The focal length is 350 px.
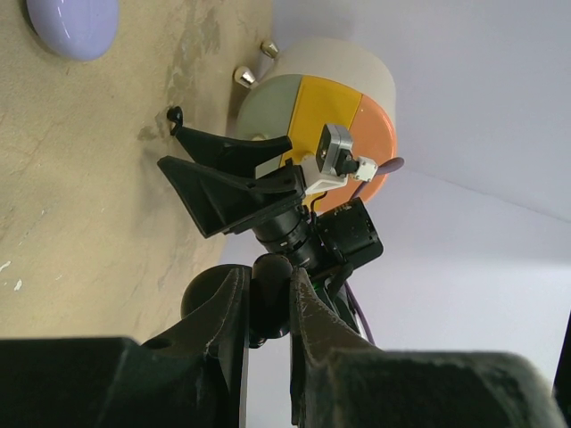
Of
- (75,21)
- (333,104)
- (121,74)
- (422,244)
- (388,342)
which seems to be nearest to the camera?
(75,21)

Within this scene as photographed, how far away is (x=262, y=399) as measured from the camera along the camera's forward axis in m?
0.797

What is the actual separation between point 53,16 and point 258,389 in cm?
81.1

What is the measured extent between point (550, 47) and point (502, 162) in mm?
350

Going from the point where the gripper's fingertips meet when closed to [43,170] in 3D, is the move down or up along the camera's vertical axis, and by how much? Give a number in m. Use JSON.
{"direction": "up", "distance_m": 0.052}

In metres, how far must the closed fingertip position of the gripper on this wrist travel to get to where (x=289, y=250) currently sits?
0.227

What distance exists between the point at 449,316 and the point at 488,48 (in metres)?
0.655

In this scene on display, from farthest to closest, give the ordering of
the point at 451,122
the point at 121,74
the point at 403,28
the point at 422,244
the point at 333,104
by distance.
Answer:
the point at 422,244 → the point at 451,122 → the point at 403,28 → the point at 333,104 → the point at 121,74

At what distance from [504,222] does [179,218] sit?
90.5 centimetres

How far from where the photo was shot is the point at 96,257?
0.957 feet

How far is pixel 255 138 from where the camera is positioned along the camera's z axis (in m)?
0.510

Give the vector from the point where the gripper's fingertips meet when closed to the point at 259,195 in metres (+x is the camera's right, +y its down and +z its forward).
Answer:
(-0.019, -0.044, 0.162)

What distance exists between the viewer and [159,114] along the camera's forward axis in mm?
315

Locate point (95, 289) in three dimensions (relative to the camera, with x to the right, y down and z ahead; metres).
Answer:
(-0.175, 0.065, 0.308)

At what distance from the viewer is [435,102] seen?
26.93 inches

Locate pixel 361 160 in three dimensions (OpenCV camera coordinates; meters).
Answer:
(0.069, -0.054, 0.335)

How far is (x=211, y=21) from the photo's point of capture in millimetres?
352

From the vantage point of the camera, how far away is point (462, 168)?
882mm

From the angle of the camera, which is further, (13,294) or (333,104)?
(333,104)

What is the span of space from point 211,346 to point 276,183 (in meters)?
0.244

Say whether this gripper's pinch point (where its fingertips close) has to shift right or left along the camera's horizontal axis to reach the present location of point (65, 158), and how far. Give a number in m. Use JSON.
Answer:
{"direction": "left", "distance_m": 0.133}

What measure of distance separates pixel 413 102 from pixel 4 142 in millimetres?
690

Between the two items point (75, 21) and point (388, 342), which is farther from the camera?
point (388, 342)

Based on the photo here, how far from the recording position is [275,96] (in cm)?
46.5

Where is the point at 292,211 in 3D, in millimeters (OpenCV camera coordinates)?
(2, -5, 357)

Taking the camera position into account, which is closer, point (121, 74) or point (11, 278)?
point (11, 278)

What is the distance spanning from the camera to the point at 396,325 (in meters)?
0.890
